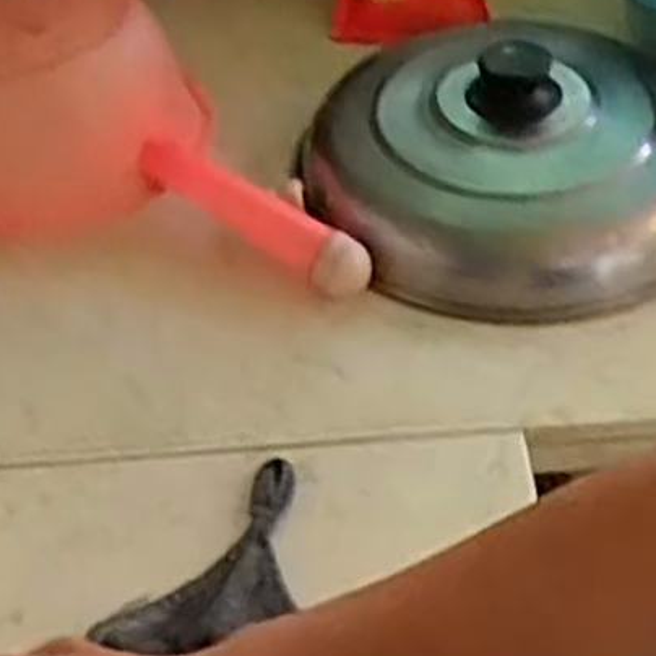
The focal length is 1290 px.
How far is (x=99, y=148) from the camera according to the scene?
800 millimetres

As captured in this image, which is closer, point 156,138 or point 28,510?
point 28,510

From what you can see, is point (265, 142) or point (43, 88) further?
point (265, 142)

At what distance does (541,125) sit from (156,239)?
0.245m

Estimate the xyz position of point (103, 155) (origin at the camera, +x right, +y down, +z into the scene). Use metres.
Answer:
(-0.140, -0.107, 0.800)

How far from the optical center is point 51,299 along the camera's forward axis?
2.461 feet

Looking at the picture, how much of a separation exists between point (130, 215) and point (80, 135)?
0.059 metres

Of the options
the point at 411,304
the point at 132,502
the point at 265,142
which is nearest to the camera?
the point at 132,502

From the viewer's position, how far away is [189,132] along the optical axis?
31.78 inches

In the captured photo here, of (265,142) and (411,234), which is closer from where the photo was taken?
(411,234)

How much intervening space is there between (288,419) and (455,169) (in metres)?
0.182

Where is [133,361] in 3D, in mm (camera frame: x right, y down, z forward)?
(-105, 18, 710)

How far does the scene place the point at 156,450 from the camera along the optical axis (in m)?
0.678

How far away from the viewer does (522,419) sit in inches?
27.00

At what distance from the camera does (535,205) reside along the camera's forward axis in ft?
2.421

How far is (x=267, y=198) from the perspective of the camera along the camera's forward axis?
76.4 centimetres

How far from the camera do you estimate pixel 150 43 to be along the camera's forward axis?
81.8cm

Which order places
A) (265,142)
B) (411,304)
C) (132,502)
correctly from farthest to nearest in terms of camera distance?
(265,142), (411,304), (132,502)

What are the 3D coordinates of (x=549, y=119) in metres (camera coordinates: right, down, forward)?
(0.136, -0.128, 0.785)

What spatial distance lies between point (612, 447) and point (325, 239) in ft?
0.656

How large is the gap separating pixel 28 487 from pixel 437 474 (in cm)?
20.9

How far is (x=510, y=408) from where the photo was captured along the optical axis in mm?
689

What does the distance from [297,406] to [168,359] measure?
3.05 inches
